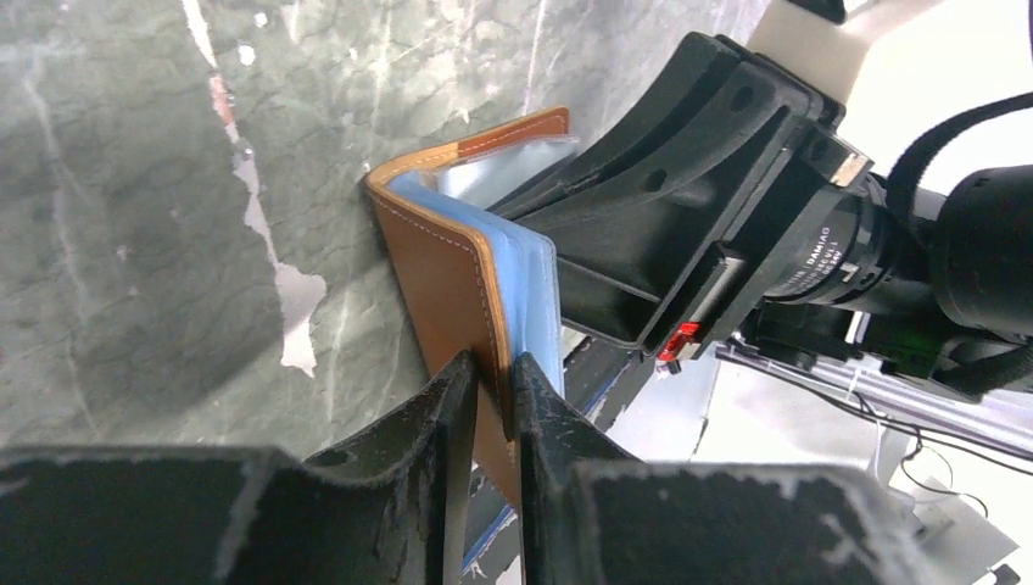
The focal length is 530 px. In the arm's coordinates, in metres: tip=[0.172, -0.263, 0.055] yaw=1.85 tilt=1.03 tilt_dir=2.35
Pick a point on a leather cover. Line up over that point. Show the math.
Leather cover: pixel (439, 249)
Going straight down, the gripper lands at: (428, 331)
Offset right in the picture ≈ -0.003 m
Offset up in the picture ≈ 0.030 m
Picture right, in the arm's axes = (cos(yaw), sin(yaw)) = (cos(1.85), sin(1.85)) = (-0.276, 0.961)
Picture up, in the arm's axes = (-sin(yaw), cos(yaw)) = (-0.961, -0.276)
Move = offset right · picture right + offset up · picture up = -0.003 · (-0.276, 0.961) + 0.030 · (-0.961, -0.276) = (-0.028, -0.011) m
New position = tip + move = (0.172, -0.263) + (-0.028, -0.011) = (0.144, -0.274) m
Distance to move = √((-0.028)² + (-0.011)²) = 0.030 m
Lined up before moving (within 0.02 m)? 0.030 ≥ 0.02, so no
